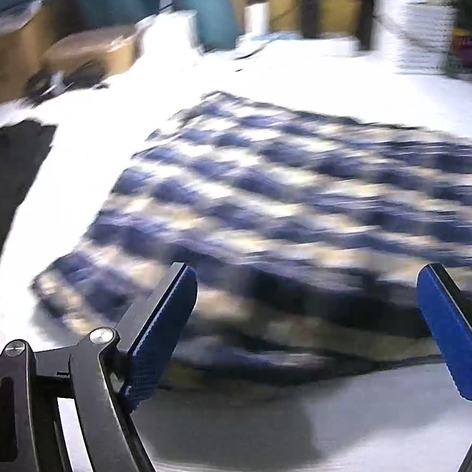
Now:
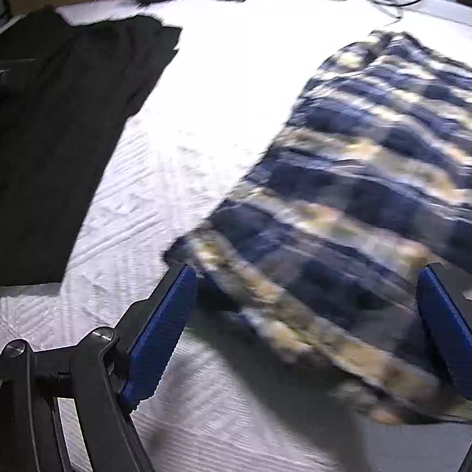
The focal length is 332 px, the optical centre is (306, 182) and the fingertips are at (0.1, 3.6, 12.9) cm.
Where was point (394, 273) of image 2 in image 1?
[134, 283]
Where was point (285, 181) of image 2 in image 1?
[98, 234]
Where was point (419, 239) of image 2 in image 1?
[151, 260]
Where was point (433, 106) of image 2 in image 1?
[218, 152]
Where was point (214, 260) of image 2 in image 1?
[53, 287]
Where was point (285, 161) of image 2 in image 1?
[98, 221]
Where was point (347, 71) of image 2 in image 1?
[164, 139]
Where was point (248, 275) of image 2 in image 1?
[68, 293]
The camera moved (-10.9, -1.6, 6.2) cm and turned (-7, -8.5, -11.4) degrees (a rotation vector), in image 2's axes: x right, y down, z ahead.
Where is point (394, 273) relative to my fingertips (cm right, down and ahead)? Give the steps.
Same point in image 1: (134, 283)
Lens distortion: too large to triangulate
Estimated depth ≈ 11.5 cm
Right of the camera ≈ 3.2 cm
Down from the camera ≈ 3.3 cm
Offset = (right, down, depth) - fingertips = (3.2, 3.3, 11.5) - (0.1, 3.6, 12.9) = (3.1, -0.3, -1.4) cm
Would the fingertips close on that exact spot? maybe
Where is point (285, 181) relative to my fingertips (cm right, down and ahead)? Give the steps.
Same point in image 1: (98, 234)
Lens distortion: too large to triangulate
Estimated depth ≈ 16.4 cm
Right of the camera = (x - centre x) × depth / focal length = (285 - 306) × 16.4 / 332 = -1.0 cm
Down from the camera = (y - centre y) × depth / focal length = (181 - 182) × 16.4 / 332 = 0.0 cm
Offset = (right, down, depth) - fingertips = (-1.0, 0.0, 16.4) - (0.1, 3.6, 12.9) = (-1.1, -3.6, 3.5) cm
Would the fingertips close on that exact spot? no
